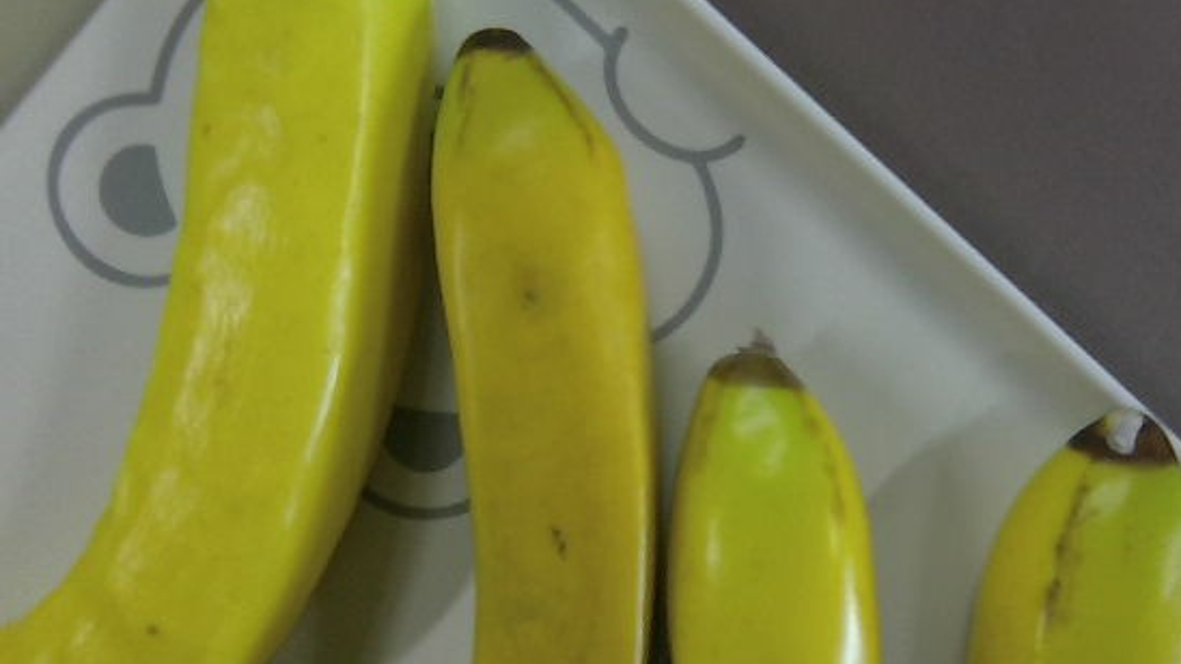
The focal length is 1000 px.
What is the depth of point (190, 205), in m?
0.158
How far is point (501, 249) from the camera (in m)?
0.155
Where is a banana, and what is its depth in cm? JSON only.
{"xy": [539, 434], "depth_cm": 15.7}
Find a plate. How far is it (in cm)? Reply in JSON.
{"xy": [908, 305], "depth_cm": 19.1}
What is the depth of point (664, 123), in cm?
18.7
